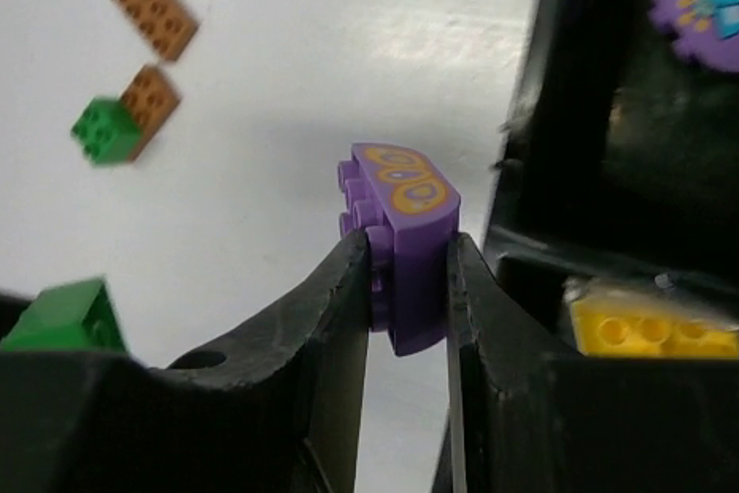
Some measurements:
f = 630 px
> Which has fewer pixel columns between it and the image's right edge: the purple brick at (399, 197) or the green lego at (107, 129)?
the purple brick
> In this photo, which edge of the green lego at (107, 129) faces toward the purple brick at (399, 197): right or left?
right
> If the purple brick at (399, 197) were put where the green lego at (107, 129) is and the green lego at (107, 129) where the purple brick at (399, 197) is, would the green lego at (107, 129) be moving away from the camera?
no
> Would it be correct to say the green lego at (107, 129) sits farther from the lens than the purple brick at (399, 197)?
yes
